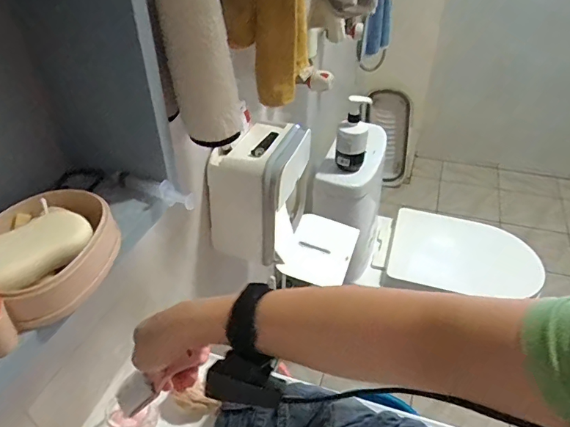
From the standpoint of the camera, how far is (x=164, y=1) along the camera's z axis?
0.373 meters

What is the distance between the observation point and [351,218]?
119.1 cm

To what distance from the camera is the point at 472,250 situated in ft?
4.720

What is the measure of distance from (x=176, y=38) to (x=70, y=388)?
18.77 inches

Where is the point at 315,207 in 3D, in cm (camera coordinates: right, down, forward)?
(8.1, -1.3, 117.9)

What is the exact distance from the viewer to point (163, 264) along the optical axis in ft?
2.322

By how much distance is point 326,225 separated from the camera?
942mm

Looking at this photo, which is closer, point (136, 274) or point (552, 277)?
point (136, 274)

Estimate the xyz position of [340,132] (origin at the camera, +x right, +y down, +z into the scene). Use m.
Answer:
(0.134, -0.196, 1.099)

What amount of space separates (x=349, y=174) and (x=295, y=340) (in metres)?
0.836

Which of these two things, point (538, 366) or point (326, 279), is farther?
point (326, 279)

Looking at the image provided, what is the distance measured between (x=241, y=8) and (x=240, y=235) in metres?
0.388

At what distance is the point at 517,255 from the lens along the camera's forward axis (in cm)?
138.7

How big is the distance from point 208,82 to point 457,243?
1236 mm

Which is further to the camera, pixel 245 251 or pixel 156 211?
pixel 245 251

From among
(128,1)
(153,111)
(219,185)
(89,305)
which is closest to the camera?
(128,1)

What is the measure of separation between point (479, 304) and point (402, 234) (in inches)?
48.70

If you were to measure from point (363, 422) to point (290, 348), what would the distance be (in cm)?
21.9

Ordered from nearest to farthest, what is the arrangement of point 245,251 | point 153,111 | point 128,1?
point 128,1
point 153,111
point 245,251

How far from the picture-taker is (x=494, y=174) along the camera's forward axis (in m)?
2.423

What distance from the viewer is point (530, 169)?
2.419 meters

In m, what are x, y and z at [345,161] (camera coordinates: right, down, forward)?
(0.154, -0.131, 1.149)

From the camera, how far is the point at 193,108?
423mm
